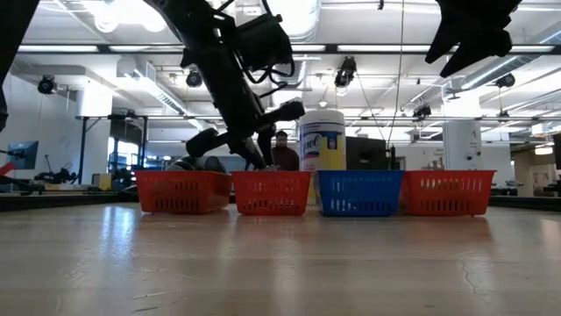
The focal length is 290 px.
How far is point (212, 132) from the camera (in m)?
0.448
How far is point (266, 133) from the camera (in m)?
0.431
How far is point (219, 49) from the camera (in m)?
0.386
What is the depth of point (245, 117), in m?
0.416
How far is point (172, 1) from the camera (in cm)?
38.8
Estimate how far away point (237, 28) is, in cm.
41.6
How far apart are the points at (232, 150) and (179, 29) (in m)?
0.182
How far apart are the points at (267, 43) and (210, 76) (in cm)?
9.2
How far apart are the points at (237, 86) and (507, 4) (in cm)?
37.9
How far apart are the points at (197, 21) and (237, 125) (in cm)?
14.7
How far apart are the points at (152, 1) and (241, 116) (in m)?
0.202
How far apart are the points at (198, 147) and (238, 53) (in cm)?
15.0
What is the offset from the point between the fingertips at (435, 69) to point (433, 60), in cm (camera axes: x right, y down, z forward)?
-1.9, -0.5, -3.1
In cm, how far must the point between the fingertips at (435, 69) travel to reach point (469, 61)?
5.4
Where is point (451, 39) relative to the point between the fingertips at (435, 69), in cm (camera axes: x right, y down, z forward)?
-0.7, -2.5, -5.5
